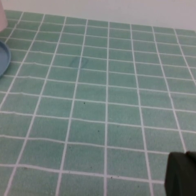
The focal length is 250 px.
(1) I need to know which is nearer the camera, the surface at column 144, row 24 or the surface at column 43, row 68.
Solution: The surface at column 43, row 68
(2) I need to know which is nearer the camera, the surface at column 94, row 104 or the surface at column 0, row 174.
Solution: The surface at column 0, row 174
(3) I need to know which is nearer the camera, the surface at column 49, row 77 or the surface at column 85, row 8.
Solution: The surface at column 49, row 77
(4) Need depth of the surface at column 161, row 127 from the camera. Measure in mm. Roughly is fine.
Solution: Roughly 344 millimetres
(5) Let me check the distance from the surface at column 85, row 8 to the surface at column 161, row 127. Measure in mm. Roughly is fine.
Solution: Roughly 340 millimetres
